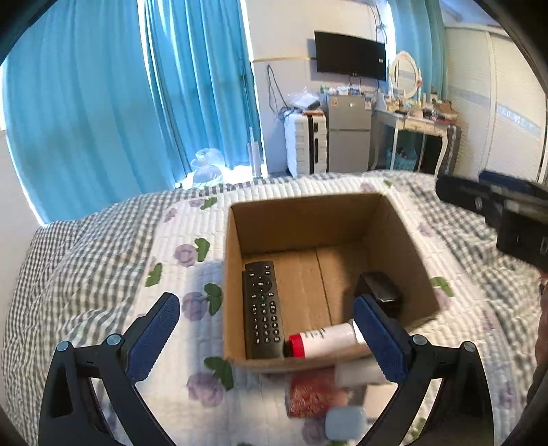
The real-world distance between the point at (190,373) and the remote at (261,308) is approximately 12.6 cm.
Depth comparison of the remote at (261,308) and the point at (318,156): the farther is the point at (318,156).
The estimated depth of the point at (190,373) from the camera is 20.2 cm.
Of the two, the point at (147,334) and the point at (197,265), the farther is the point at (197,265).
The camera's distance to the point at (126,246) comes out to 33.9 cm.
